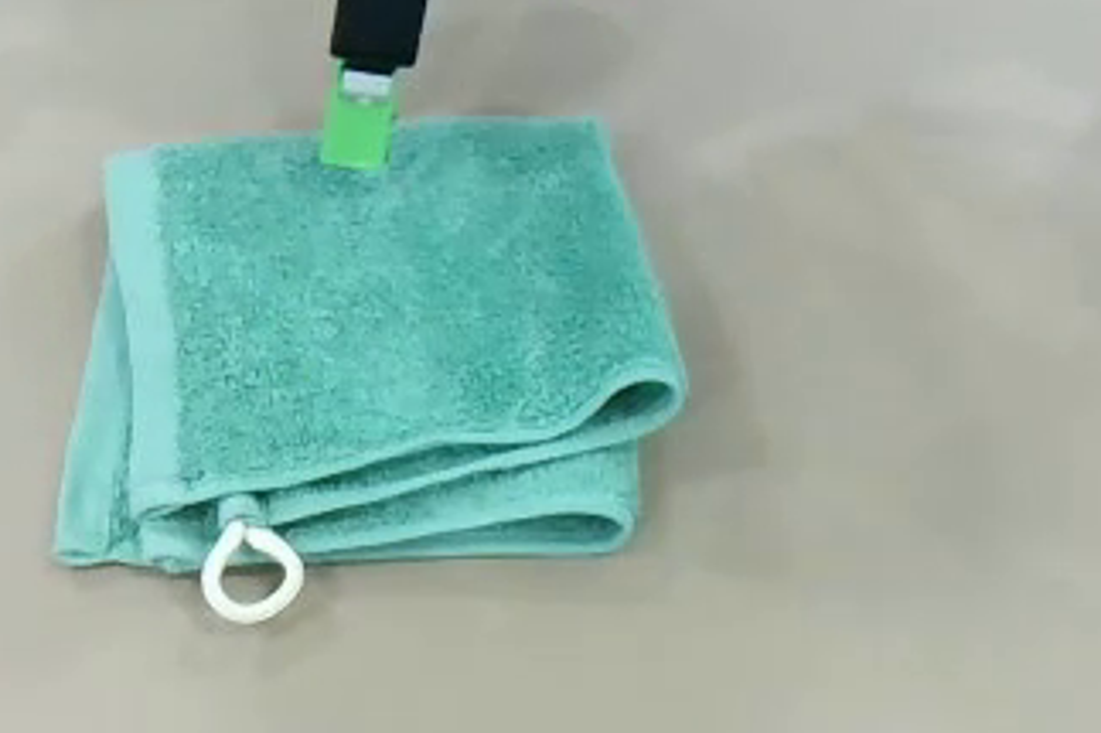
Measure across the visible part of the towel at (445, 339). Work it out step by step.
True size ~ 20.0 cm
Edge pixels: (88, 355), (671, 330)
Apparent size = sqrt((671 - 88)**2 + (355 - 330)**2) = 584 px
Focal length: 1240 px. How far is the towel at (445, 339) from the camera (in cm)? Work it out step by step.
Depth = focal length * true size / apparent size = 1240 * 20.0 / 584 = 42.5 cm
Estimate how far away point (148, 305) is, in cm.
40.9
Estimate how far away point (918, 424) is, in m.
0.40
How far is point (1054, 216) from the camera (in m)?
0.46
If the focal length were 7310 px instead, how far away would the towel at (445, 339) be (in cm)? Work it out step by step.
Depth = focal length * true size / apparent size = 7310 * 20.0 / 584 = 250.3 cm
